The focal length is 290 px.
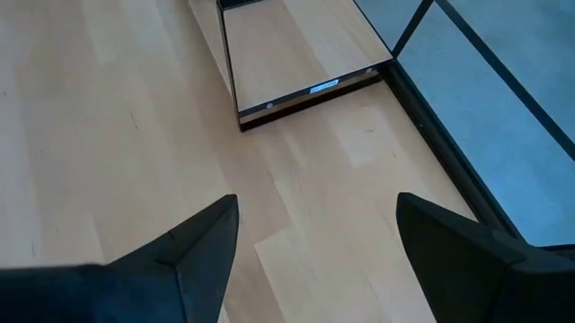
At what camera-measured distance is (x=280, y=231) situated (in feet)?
1.02

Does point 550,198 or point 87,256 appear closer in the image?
point 87,256

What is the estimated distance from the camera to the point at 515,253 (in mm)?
64

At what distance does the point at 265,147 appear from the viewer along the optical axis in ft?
1.13

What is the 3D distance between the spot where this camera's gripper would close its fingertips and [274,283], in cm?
21.2

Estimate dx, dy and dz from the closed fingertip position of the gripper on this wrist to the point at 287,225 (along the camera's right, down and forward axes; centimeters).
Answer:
(-1.1, 5.1, 20.5)

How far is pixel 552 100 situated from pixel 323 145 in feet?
5.11

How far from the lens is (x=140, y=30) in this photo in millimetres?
394

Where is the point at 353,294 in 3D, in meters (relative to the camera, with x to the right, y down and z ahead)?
(0.067, 0.136, 0.294)

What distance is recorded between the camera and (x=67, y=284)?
1.40 inches

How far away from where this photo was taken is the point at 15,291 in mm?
36

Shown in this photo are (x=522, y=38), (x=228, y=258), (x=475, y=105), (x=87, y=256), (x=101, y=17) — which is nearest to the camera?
(x=228, y=258)

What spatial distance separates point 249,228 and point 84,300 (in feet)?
0.91

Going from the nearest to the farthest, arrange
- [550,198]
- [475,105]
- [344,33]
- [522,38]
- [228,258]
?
[228,258], [344,33], [550,198], [475,105], [522,38]

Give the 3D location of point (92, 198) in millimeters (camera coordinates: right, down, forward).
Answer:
(-206, 40, 307)

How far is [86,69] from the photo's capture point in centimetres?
36.5

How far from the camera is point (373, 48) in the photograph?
35.7 centimetres

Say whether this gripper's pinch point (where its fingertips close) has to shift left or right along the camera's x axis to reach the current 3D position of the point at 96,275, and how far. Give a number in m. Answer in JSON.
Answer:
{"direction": "left", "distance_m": 0.037}

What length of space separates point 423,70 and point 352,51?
3.927ft

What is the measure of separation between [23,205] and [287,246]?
0.28 metres

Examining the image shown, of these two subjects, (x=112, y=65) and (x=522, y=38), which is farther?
(x=522, y=38)

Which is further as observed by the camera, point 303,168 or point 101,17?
point 101,17

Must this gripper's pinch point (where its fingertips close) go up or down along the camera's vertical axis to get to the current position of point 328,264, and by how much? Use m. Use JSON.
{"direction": "down", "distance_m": 0.089}

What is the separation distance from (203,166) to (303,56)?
6.79 inches

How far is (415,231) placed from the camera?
0.295ft

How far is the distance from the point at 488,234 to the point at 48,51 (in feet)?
1.61

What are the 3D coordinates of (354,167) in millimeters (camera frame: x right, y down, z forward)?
(80, 8, 346)
